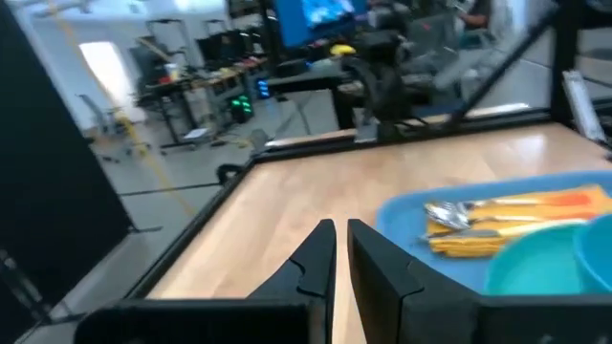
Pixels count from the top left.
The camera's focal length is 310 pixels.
**Question:** Out of the spot at pixel (169, 31) and the spot at pixel (581, 150), which one is the farther away?
**Answer:** The spot at pixel (169, 31)

**Question:** Depth-wise, the spot at pixel (529, 245) or the spot at pixel (76, 177): which comes first?
**Answer:** The spot at pixel (529, 245)

**Question:** Please identify which of the spot at pixel (376, 147) and the spot at pixel (364, 327) is nearest the camera.
**Answer:** The spot at pixel (364, 327)

**Question:** What's the z-distance of the spot at pixel (170, 156) from the camera?
**Answer:** 4.230 m

**Question:** If you measured straight from the spot at pixel (76, 177) to the spot at pixel (376, 147) with a ruler, what would you get?
**Answer:** 2.235 m

**Question:** Distance of the spot at pixel (170, 156) relative to the spot at pixel (529, 245)?
**Answer:** 4.455 m

